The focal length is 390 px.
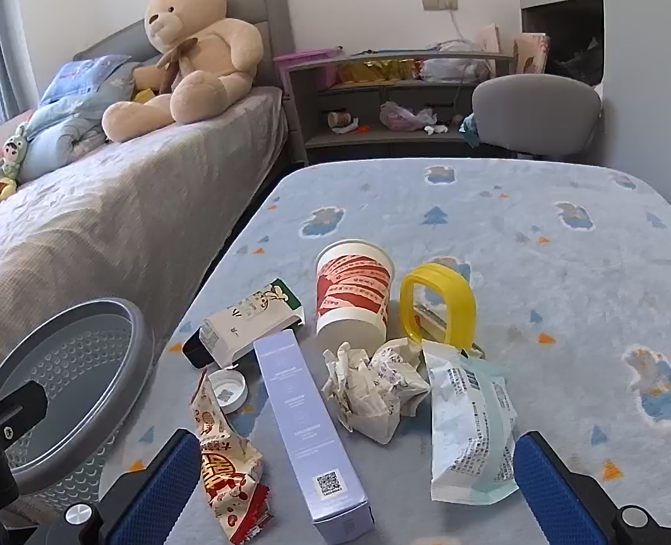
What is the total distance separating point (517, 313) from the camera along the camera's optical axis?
1.064 feet

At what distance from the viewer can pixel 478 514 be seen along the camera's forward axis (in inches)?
7.32

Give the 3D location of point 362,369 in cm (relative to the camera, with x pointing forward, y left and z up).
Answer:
(25.0, -1.8, -6.3)

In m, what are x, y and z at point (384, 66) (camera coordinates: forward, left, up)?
(1.649, -0.213, 0.985)

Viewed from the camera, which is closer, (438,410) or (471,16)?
(438,410)

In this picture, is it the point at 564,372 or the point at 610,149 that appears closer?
the point at 564,372

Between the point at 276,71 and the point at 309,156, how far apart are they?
22.37 inches

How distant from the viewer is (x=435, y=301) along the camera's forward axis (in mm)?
355

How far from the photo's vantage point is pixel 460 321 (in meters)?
0.259

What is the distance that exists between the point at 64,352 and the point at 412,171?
1.992ft

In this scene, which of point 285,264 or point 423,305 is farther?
point 285,264

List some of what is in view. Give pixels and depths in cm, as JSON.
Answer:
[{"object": "purple box", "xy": [309, 430], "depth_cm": 21.1}]

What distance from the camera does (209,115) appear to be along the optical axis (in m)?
1.229

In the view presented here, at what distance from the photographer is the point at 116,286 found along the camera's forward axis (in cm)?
75.8

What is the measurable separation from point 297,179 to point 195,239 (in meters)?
0.515

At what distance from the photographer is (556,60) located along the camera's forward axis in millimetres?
1255

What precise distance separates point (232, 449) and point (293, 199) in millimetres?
436

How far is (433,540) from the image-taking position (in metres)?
0.179
